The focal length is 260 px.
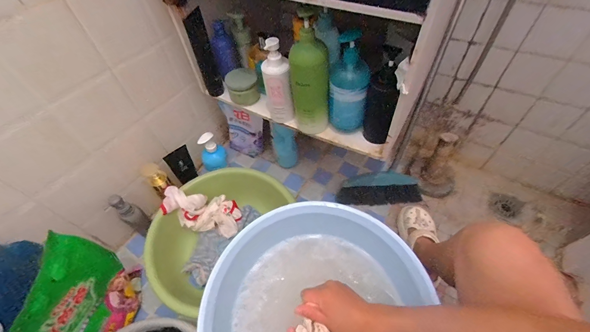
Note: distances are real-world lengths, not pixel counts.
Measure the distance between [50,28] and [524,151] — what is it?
1.374 m

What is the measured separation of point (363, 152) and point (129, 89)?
0.612 m

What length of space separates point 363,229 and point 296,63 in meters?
0.363

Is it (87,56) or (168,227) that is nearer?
(87,56)

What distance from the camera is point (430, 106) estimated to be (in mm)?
927

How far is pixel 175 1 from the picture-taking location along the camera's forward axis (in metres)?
0.590

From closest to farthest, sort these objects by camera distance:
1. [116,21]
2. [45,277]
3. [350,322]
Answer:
[350,322] → [45,277] → [116,21]

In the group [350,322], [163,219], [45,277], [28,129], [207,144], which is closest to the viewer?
[350,322]

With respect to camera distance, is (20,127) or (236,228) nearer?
(20,127)

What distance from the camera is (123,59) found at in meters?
0.634

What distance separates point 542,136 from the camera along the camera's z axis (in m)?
0.857

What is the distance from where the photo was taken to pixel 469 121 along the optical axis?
903 millimetres

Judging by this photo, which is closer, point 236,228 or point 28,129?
point 28,129

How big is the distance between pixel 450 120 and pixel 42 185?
119.3cm

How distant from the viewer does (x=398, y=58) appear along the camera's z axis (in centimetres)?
46.3

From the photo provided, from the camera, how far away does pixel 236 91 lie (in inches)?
27.95

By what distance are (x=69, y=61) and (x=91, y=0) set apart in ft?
0.438

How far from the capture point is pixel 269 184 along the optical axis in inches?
31.70

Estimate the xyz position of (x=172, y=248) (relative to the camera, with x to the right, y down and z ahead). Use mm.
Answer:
(-357, 239, 757)

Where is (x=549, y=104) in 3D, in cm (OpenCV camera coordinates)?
(74.7, -18.1, 76.2)

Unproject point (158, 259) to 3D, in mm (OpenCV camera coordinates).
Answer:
(-365, 251, 695)

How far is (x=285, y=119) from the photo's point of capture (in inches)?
25.82

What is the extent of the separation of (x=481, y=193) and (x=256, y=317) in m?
0.964
